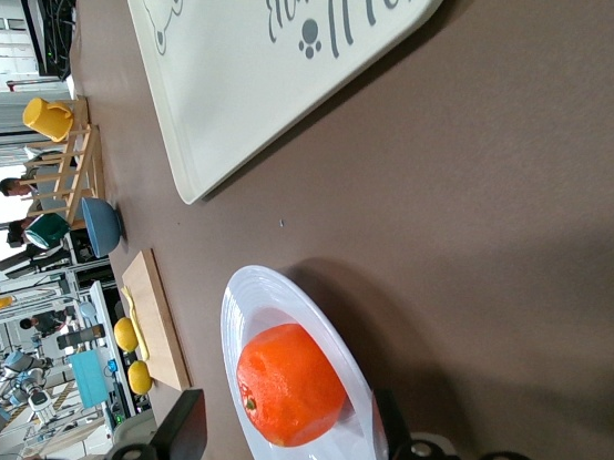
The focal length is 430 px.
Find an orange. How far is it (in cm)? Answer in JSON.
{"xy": [288, 385], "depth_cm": 24.5}
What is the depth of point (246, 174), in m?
0.342
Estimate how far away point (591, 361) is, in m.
0.146
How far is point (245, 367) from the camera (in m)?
0.267
